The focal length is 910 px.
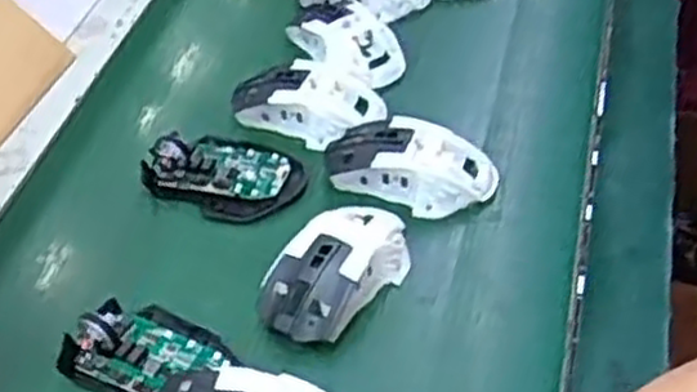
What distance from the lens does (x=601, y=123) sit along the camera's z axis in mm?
657

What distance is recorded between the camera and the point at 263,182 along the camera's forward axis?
62.4 centimetres

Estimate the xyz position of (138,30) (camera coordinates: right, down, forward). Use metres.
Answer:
(-0.171, -0.135, 0.743)

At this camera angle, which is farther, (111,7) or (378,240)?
(111,7)

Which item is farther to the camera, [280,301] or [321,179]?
[321,179]

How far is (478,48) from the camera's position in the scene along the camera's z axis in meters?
0.726

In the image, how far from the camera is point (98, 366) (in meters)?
0.525

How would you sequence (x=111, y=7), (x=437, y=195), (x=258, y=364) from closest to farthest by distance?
(x=258, y=364), (x=437, y=195), (x=111, y=7)

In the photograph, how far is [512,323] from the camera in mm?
539

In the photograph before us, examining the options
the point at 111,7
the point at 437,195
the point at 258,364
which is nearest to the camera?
the point at 258,364

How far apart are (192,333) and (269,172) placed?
5.37 inches

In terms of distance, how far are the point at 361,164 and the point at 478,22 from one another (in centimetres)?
21.3

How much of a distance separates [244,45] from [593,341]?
1.233 feet

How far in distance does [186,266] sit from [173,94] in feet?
0.583

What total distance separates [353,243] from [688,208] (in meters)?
1.012

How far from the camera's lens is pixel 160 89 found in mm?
728

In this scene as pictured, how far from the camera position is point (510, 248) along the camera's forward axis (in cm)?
58.3

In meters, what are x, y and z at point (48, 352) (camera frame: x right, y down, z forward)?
(-0.218, 0.114, 0.656)

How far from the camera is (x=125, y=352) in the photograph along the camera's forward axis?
0.530 meters

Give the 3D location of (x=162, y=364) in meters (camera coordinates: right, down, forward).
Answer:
(-0.108, 0.098, 0.526)

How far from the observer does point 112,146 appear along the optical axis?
70.1cm

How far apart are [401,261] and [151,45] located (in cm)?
31.1
